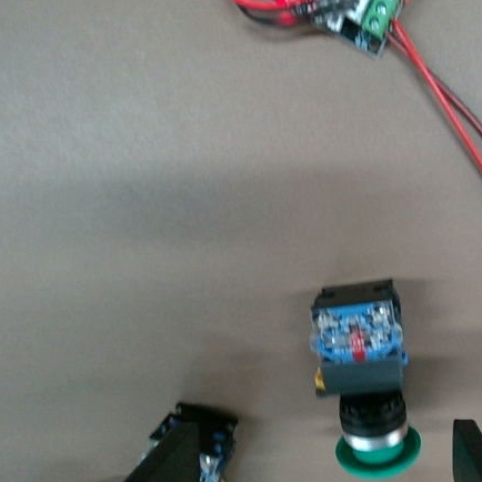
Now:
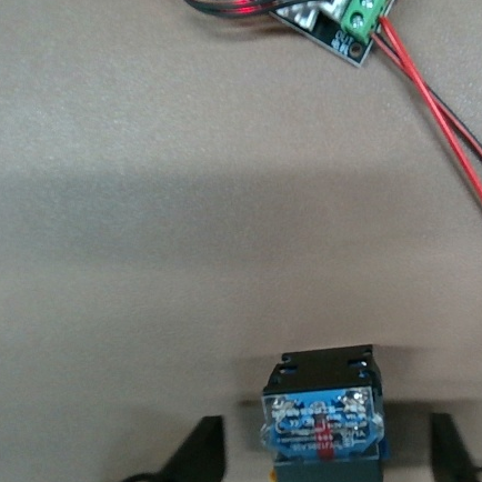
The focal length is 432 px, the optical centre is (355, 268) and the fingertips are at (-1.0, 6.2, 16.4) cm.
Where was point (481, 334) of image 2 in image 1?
[479, 268]
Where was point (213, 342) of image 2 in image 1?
[267, 282]
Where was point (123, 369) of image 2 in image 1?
[197, 303]
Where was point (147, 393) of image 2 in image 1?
[216, 322]
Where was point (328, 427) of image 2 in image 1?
[360, 334]
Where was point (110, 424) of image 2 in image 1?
[188, 347]
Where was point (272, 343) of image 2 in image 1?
[314, 280]
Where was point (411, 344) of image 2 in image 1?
[423, 277]
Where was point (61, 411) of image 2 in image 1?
[150, 337]
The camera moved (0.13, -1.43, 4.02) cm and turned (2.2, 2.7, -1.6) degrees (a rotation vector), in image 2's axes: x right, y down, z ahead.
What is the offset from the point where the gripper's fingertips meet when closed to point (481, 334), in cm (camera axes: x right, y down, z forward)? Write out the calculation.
Match in image 1: (479, 268)
Lens distortion: small
With the camera's turn undone = (479, 268) rotated by (-2.2, -2.7, 1.6) degrees = (457, 288)
Shift in y = 288 - 334 = -46 px
Pixels from centre = 288 - 268 = 20 px
Depth = (focal length × move down - pixels from centre × move ahead) / shift = (432 × (-1.43) - 20 × 4.02) / (-46) = (-617.76 - 80.4) / (-46) = -698.16 / (-46) = 15.2 cm
Right of the camera = (x - centre x) × depth / focal length = (481 - 355) × 15.2 / 432 = 4.4 cm
Down from the camera = (y - centre y) × depth / focal length = (334 - 268) × 15.2 / 432 = 2.3 cm
From the fingertips = (right, down, depth) - fingertips = (4.4, 2.3, 15.2) - (-1.0, 6.2, 16.4) = (5.4, -3.9, -1.2) cm
Between the fingers? no
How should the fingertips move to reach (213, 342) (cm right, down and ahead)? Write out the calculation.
Match in image 1: (267, 282)
Lens distortion: small
With the camera's turn undone = (267, 282) rotated by (-2.2, -2.7, 1.6) degrees = (245, 296)
Shift in y = 296 - 342 = -46 px
Pixels from centre = 296 - 268 = 28 px
Depth = (focal length × move down - pixels from centre × move ahead) / shift = (432 × (-1.43) - 28 × 4.02) / (-46) = (-617.76 - 112.56) / (-46) = -730.32 / (-46) = 15.9 cm
Right of the camera = (x - centre x) × depth / focal length = (213 - 355) × 15.9 / 432 = -5.2 cm
Down from the camera = (y - centre y) × depth / focal length = (342 - 268) × 15.9 / 432 = 2.7 cm
From the fingertips = (right, down, depth) - fingertips = (-5.2, 2.7, 15.9) - (-1.0, 6.2, 16.4) = (-4.2, -3.5, -0.5) cm
Between the fingers? no
